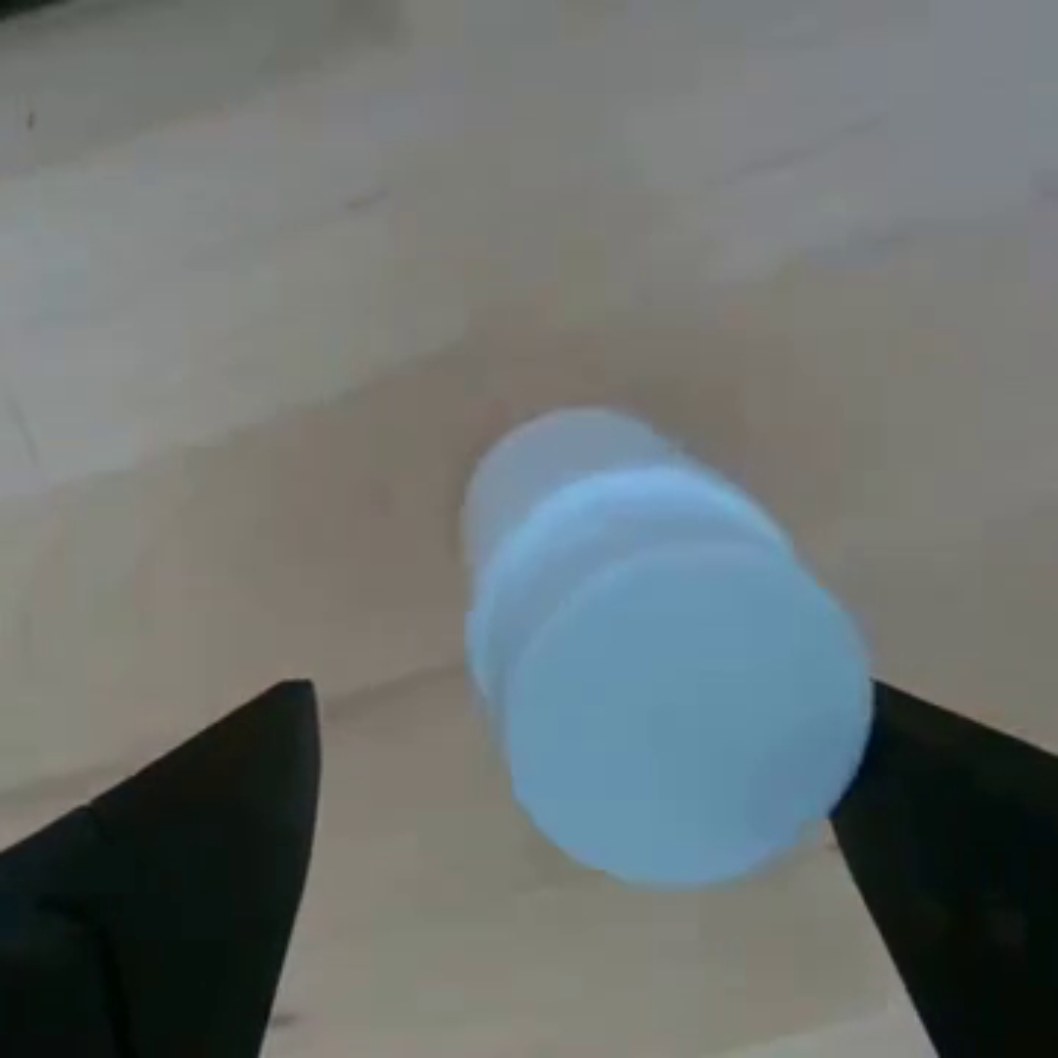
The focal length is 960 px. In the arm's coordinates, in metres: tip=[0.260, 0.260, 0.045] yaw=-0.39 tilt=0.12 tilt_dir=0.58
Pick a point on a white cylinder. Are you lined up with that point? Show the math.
White cylinder: at (671, 659)
Where the gripper would land: (560, 705)
Offset right in the image ≈ 0.006 m
Offset up in the image ≈ 0.015 m
Image right, in the arm's axes = (cos(yaw), sin(yaw)) = (cos(-0.39), sin(-0.39)) = (0.925, -0.380)
Image up, in the arm's axes = (-sin(yaw), cos(yaw)) = (0.380, 0.925)
Move = offset right × image right + offset up × image up = 0.006 × (0.925, -0.380) + 0.015 × (0.380, 0.925) = (0.011, 0.012) m
Target = tip + move = (0.260, 0.260) + (0.011, 0.012) = (0.271, 0.272) m
Length of the move = √(0.011² + 0.012²) = 0.016 m
Lined up (within 0.02 m)? 0.016 < 0.02, so yes
